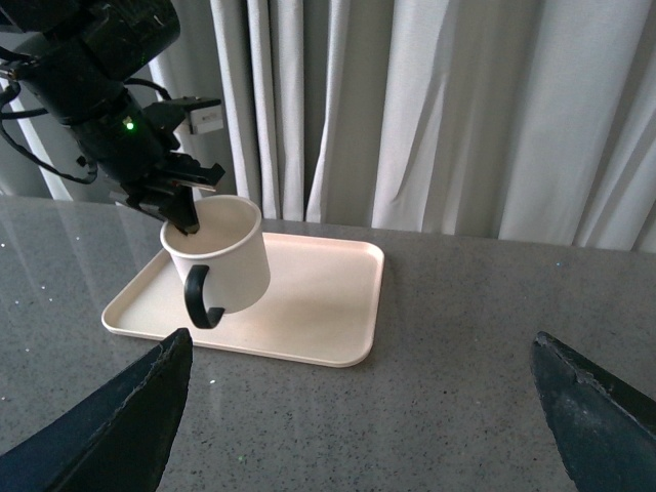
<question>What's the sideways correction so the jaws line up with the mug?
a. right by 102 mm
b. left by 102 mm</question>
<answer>b</answer>
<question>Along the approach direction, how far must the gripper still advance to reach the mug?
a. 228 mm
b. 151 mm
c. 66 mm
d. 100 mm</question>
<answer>a</answer>
